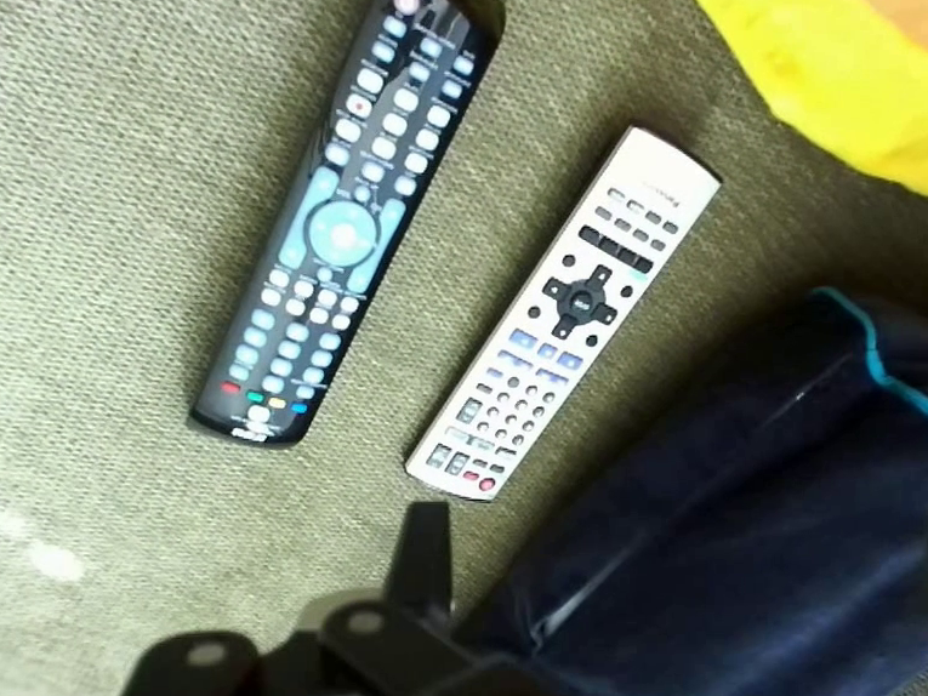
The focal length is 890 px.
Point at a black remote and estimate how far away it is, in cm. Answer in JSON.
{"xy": [339, 228], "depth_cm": 33.8}
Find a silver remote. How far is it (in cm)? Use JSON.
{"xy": [563, 318], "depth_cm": 39.4}
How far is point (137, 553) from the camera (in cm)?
42.0
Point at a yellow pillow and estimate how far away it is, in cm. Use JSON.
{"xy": [897, 93], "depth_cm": 35.2}
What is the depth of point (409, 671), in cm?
10.5
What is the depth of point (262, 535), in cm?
43.2
